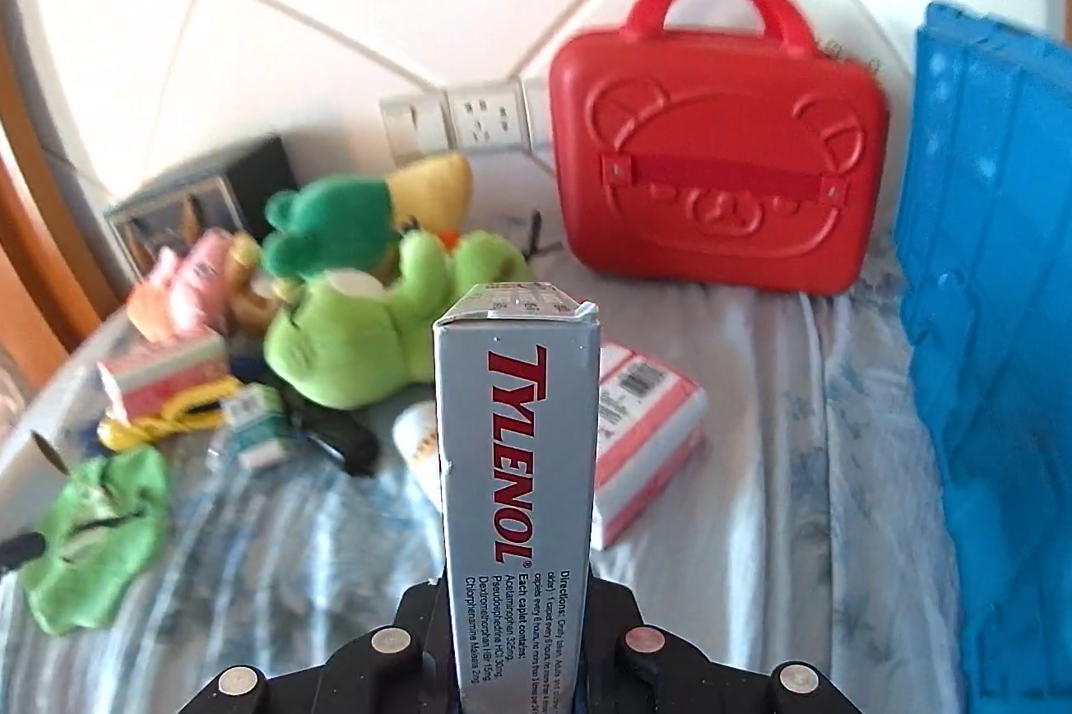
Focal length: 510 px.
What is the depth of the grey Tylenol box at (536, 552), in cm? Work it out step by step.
True size ≈ 1.9 cm
Edge pixels: (446, 555), (588, 551)
Size in the image = sqrt((588 - 446)^2 + (555 - 551)^2) = 142 px
Distance = focal length * true size / size in the image = 510 * 1.9 / 142 = 6.8 cm
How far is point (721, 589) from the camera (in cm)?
25.3
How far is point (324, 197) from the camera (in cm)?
37.8
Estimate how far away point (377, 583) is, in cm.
29.4
